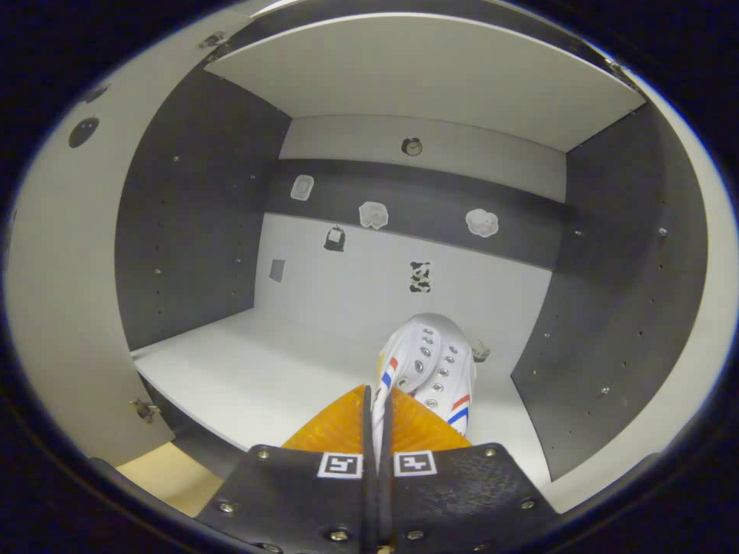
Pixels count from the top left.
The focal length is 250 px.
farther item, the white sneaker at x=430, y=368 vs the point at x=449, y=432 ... the white sneaker at x=430, y=368
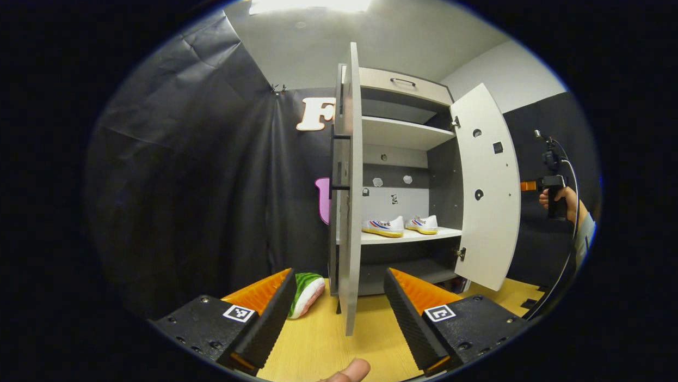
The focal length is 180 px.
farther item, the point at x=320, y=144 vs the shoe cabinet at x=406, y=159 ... the point at x=320, y=144
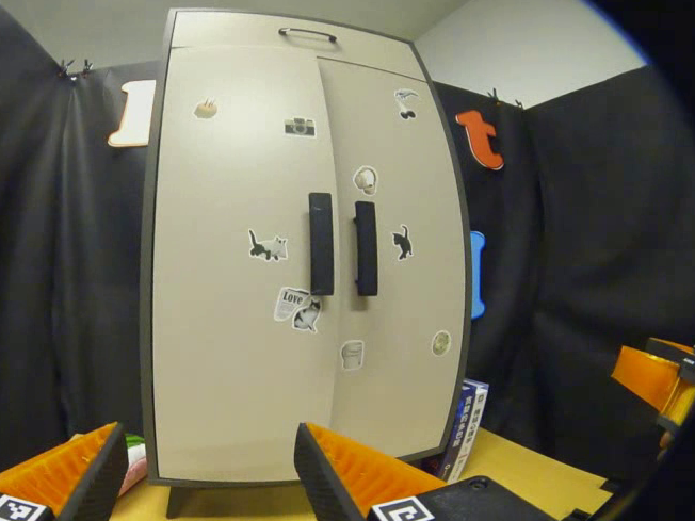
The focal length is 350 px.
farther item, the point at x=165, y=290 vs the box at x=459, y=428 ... the box at x=459, y=428
